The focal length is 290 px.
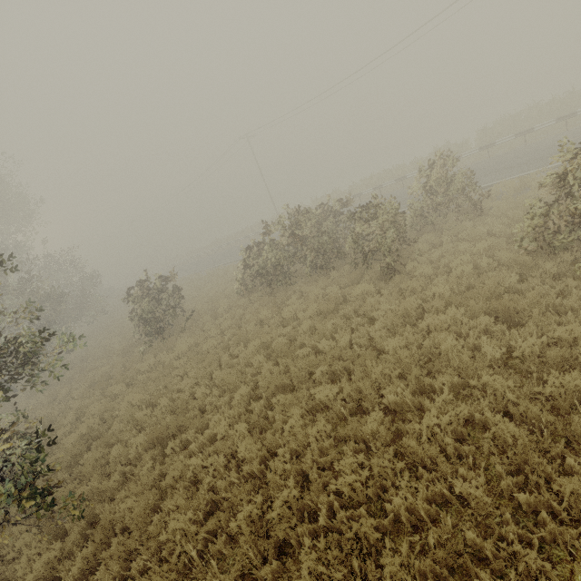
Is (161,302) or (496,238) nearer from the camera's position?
(496,238)

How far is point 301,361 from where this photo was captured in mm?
7668

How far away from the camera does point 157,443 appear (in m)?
7.73

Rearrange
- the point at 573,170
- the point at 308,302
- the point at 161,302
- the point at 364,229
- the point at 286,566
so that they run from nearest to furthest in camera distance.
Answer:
the point at 286,566 → the point at 573,170 → the point at 364,229 → the point at 308,302 → the point at 161,302

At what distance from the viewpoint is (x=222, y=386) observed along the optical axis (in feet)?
30.1

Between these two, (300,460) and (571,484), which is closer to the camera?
(571,484)

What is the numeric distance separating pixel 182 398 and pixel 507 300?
877 cm

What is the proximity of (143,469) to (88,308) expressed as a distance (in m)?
24.9

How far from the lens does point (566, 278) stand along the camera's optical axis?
23.0 feet

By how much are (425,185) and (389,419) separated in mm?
10578

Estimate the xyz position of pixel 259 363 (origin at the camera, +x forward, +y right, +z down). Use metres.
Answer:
(9.05, -0.98, 2.28)

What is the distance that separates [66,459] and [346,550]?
8.88 m

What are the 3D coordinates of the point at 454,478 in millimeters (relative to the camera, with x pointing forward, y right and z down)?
(4078, 2300, 2644)

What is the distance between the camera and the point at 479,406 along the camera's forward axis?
496cm

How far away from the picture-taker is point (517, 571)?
10.7 feet

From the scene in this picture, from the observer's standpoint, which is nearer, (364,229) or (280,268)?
(364,229)

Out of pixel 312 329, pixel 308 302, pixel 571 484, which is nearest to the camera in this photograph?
pixel 571 484

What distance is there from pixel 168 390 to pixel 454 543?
30.4ft

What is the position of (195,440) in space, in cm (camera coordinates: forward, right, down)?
(750, -245, 388)

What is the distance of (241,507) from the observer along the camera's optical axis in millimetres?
4695

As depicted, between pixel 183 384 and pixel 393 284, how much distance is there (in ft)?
25.9
